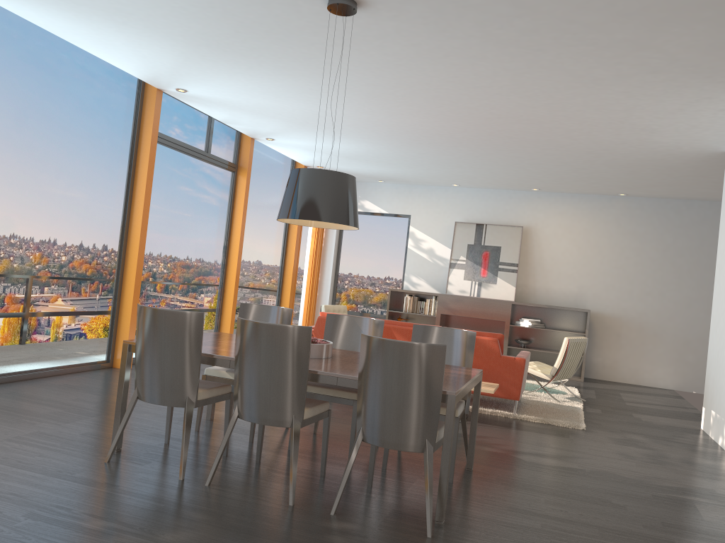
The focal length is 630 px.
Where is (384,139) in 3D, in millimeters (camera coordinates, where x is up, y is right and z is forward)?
(1682, 287, 8343)

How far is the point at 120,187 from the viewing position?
6.88 meters

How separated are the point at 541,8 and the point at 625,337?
780 centimetres

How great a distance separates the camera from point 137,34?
5.37 m

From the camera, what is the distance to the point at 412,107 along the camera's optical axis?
6682 millimetres

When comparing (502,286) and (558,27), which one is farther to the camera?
(502,286)

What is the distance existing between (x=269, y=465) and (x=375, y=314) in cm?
798

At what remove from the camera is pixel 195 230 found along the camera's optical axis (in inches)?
328

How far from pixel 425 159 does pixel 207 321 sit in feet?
12.9

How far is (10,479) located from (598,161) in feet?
24.5

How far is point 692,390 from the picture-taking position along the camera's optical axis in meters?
10.2

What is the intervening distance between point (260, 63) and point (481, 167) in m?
4.67

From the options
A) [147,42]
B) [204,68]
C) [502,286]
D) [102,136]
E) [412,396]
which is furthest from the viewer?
[502,286]

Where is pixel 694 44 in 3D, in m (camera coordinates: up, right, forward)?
(1.56, 2.33, 4.40)

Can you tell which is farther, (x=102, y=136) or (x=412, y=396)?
(x=102, y=136)

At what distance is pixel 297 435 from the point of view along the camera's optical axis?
352cm

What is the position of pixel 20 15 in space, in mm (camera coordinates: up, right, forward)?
(2084, -2849, 5224)

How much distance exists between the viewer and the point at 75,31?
17.9ft

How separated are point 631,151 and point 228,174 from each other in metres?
5.35

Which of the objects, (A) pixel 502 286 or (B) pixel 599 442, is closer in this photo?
(B) pixel 599 442

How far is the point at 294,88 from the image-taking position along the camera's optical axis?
647cm

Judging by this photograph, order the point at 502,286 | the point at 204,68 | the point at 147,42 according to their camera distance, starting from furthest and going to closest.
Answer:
the point at 502,286, the point at 204,68, the point at 147,42

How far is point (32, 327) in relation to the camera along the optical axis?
5913 mm
